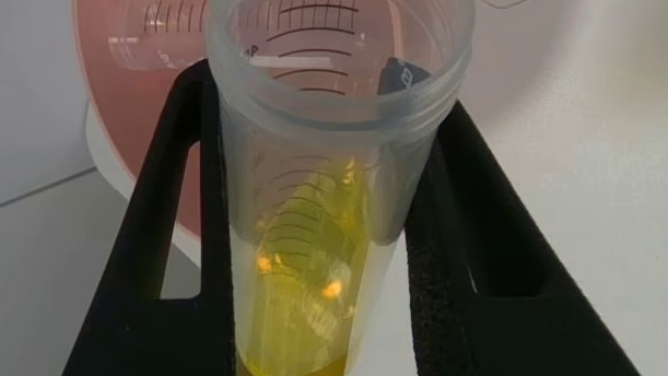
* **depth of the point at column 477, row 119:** 26.9 cm
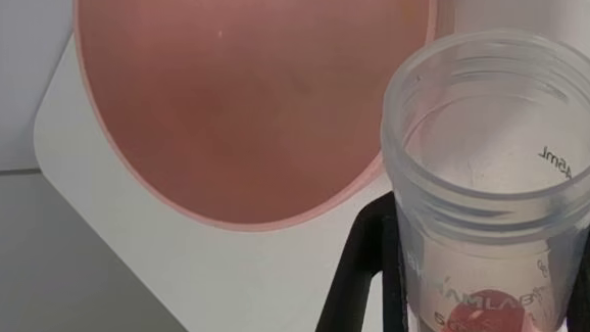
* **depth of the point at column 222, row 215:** 25.0 cm
